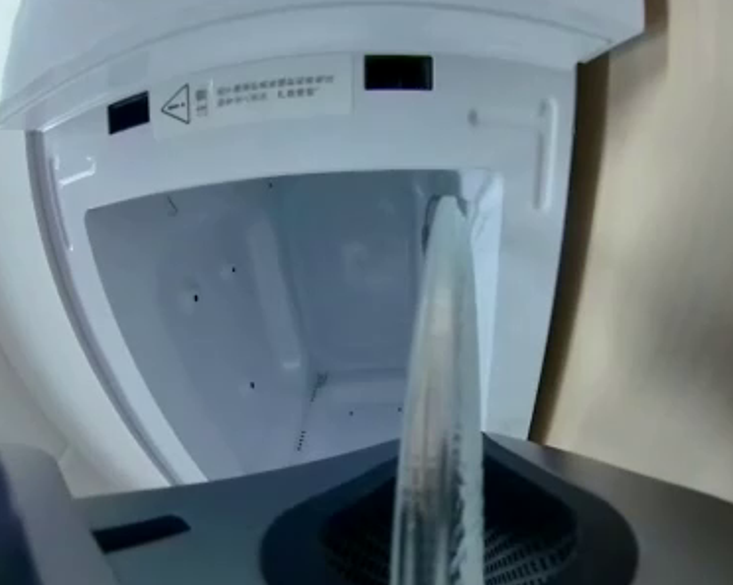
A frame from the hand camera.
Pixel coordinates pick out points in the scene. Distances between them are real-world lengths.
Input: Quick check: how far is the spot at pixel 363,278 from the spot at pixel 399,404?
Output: From the spot at pixel 363,278 to the spot at pixel 399,404 it is 177 mm.
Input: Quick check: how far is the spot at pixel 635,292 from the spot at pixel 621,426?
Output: From the spot at pixel 635,292 to the spot at pixel 621,426 it is 62 mm.
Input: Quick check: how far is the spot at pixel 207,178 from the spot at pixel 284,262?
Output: From the spot at pixel 207,178 to the spot at pixel 284,262 it is 266 mm.
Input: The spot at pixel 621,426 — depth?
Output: The range from the camera to the spot at pixel 621,426 is 90 mm.
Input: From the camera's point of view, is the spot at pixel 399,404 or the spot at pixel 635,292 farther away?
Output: In this photo, of the spot at pixel 635,292 and the spot at pixel 399,404, the more distant one is the spot at pixel 399,404.
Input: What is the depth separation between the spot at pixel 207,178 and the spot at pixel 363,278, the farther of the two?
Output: Seen from the camera, the spot at pixel 363,278 lies further off than the spot at pixel 207,178 by about 280 mm.
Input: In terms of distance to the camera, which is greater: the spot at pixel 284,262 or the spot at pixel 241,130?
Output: When the spot at pixel 284,262 and the spot at pixel 241,130 are compared by camera distance, the farther is the spot at pixel 284,262.
